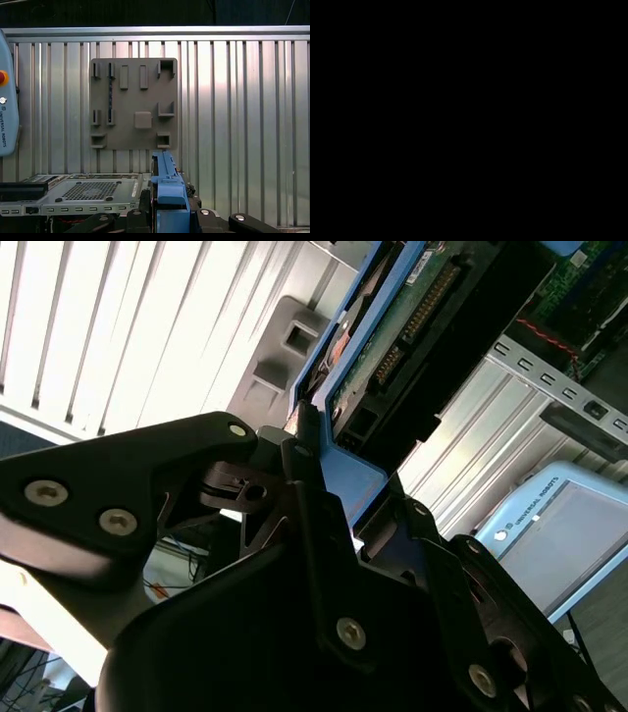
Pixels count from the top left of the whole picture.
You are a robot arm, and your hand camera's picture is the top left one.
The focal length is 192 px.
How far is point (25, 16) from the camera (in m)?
1.254
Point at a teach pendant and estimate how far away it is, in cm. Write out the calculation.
Position in the image: (7, 111)
Opposite edges: (9, 49), (9, 154)
Apparent size = 154 - 49 = 105 px
Real size ≈ 23.7 cm
Depth = focal length * real size / apparent size = 192 * 23.7 / 105 = 43.3 cm
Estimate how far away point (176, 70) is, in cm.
45.3
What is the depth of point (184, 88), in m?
0.461
